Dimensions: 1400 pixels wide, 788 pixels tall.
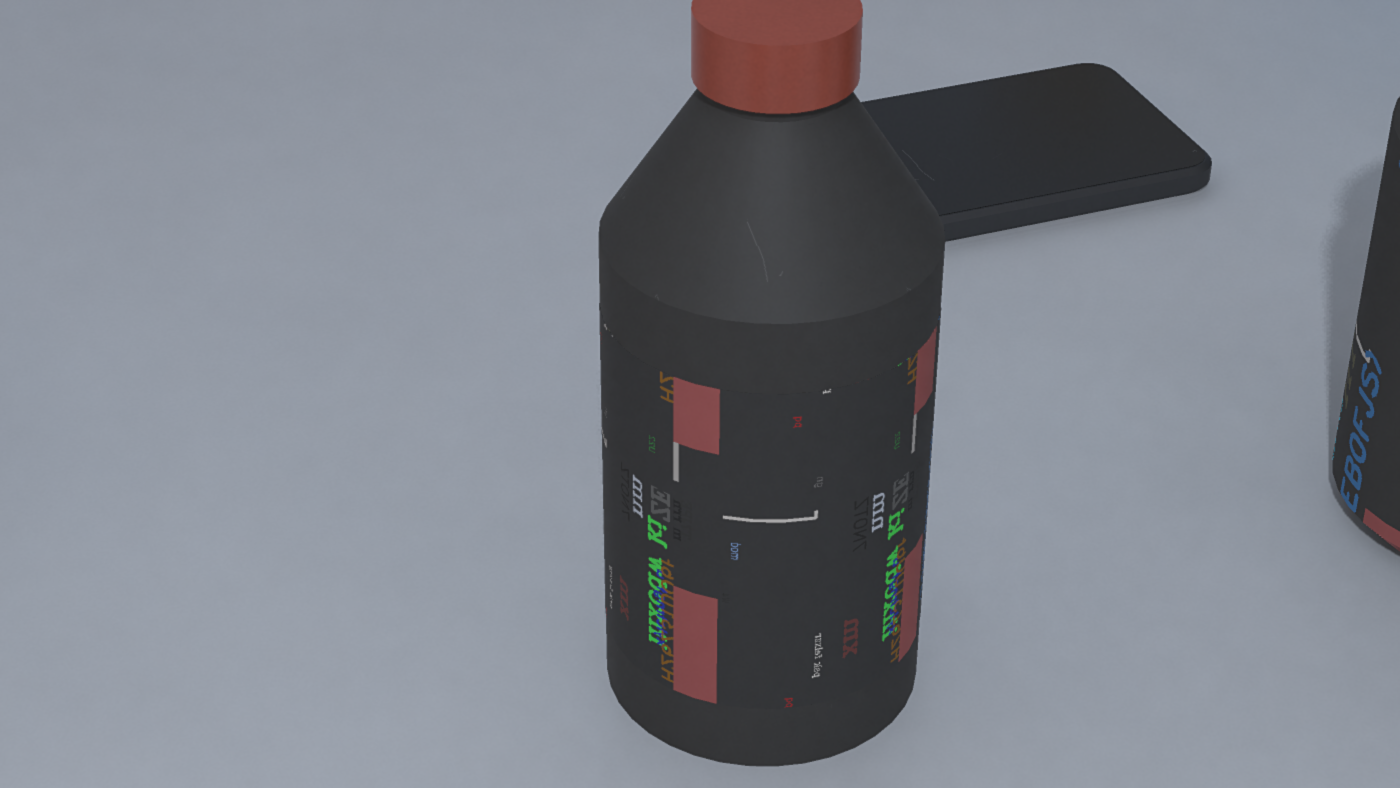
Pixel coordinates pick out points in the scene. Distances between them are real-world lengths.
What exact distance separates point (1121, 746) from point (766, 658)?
77 millimetres

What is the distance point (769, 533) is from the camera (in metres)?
0.47

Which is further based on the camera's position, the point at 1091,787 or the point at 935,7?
the point at 935,7

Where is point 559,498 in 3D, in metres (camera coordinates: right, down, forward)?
(-0.032, 0.023, 0.580)

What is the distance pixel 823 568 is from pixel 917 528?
0.03 m

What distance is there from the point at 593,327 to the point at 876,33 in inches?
7.17

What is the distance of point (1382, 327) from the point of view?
21.33 inches

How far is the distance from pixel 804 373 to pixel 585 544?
0.12m

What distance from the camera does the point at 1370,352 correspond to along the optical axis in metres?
0.55

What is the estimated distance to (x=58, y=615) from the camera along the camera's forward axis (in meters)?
0.55

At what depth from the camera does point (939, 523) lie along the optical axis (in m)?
0.57

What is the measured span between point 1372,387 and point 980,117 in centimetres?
19.1

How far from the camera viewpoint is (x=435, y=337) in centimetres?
63.5

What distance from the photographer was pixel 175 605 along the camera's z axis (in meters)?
0.55

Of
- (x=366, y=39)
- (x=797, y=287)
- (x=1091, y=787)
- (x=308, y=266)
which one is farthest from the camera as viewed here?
(x=366, y=39)

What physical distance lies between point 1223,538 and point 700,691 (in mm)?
137

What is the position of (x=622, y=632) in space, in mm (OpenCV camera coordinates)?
(-15, 47, 509)

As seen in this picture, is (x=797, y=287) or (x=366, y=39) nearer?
(x=797, y=287)

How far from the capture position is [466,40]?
0.77m

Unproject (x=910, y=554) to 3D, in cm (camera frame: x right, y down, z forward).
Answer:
(4.1, 3.1, 49.8)

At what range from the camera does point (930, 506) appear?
0.58 m

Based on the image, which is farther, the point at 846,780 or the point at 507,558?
the point at 507,558

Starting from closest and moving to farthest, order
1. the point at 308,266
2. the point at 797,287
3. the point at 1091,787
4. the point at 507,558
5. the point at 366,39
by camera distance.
the point at 797,287, the point at 1091,787, the point at 507,558, the point at 308,266, the point at 366,39
